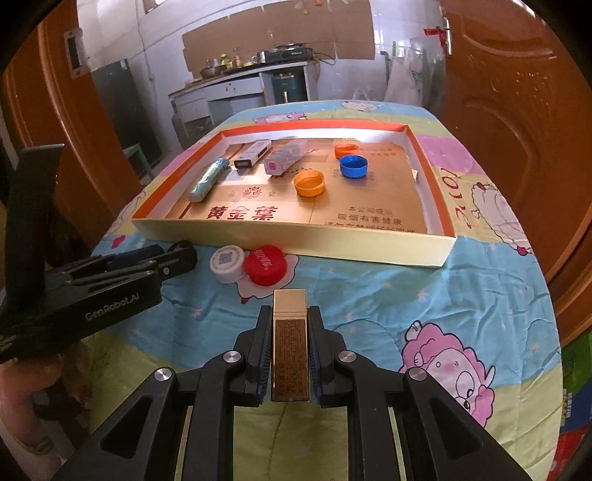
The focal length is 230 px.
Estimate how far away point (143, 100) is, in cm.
180.6
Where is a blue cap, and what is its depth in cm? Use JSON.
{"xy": [352, 166], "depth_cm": 23.3}
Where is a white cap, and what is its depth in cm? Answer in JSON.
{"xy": [226, 261], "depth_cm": 16.9}
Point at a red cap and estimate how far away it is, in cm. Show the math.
Position in the image: (266, 266)
Edge pixels: (247, 275), (284, 257)
Size in the image = √((284 − 247)² + (275 − 257)²) = 41 px
True size ≈ 2.9 cm
Depth = focal length × true size ÷ size in the image = 230 × 2.9 ÷ 41 = 16.3 cm
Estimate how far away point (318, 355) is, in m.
0.078
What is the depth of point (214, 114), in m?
1.598
